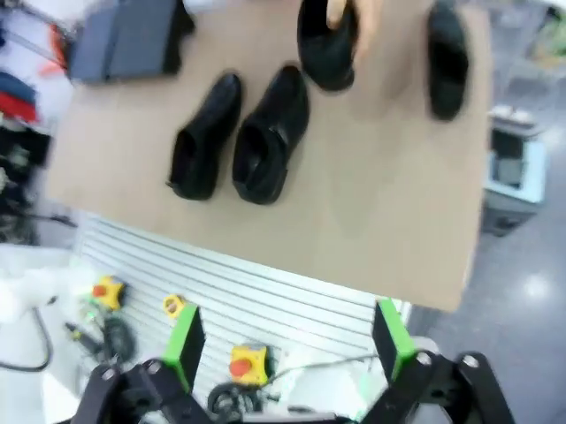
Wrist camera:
camera-to-shoes at column 270, row 132 distance (centimeters) ... 50.3
camera-to-point column 34, row 197 distance (centimeters) ... 248.6
camera-to-point column 370, row 94 distance (centimeters) ... 53.8
camera-to-point column 95, row 281 distance (centimeters) ... 89.7
camera-to-point column 345, row 225 distance (centimeters) ... 53.5
camera-to-point column 517, row 260 distance (centimeters) ... 114.9
camera range to point column 103, row 358 (centimeters) ... 84.5
